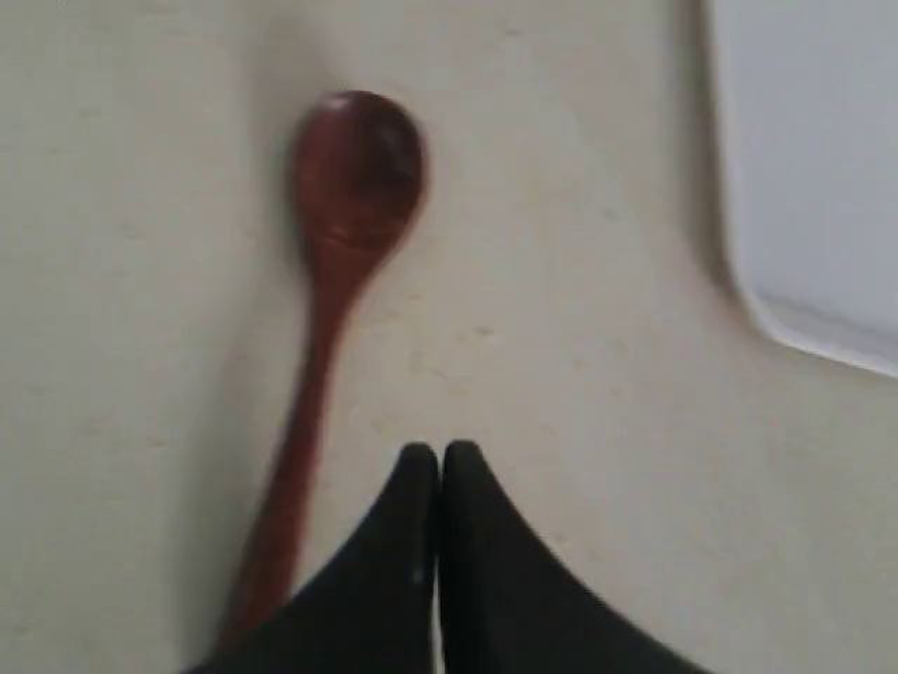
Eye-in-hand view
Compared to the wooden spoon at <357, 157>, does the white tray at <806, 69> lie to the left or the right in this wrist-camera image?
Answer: Right
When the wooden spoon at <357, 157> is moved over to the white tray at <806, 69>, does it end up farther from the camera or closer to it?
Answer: Farther
